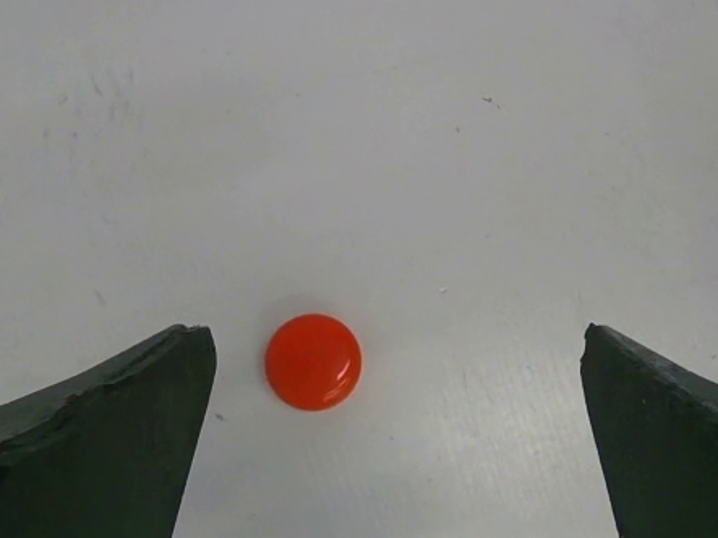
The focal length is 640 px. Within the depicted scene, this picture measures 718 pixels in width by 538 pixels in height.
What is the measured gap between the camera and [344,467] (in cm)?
32.8

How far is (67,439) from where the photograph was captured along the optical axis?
8.9 centimetres

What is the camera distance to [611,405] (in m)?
0.123

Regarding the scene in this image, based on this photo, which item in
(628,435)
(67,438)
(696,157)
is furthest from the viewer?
(696,157)

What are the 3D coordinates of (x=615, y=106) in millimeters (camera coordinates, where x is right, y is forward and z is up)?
(156, 377, 99)

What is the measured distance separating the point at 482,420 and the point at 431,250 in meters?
0.096

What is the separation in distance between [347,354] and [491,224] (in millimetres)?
112

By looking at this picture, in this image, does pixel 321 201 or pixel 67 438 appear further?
pixel 321 201

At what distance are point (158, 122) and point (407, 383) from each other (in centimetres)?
20.7

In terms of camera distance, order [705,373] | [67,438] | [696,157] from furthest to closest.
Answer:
[696,157], [705,373], [67,438]

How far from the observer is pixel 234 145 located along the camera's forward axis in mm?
370

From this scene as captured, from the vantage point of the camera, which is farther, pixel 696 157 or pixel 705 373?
pixel 696 157

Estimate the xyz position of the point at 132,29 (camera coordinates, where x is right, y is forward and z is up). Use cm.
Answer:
(-13.7, 38.8, 14.5)

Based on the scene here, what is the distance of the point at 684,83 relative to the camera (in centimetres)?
38.2

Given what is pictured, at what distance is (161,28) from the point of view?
38.8 cm

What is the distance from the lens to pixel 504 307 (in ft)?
1.141

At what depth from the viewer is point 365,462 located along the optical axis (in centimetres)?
32.8

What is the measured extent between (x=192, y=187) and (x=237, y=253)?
4.8 cm

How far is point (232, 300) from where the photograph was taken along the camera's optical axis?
348 mm

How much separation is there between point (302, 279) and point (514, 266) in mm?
118

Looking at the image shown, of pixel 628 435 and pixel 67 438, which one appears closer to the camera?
pixel 67 438

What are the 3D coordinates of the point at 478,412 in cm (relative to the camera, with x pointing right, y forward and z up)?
(6.4, 33.4, -7.6)

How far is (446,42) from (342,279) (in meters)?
0.162
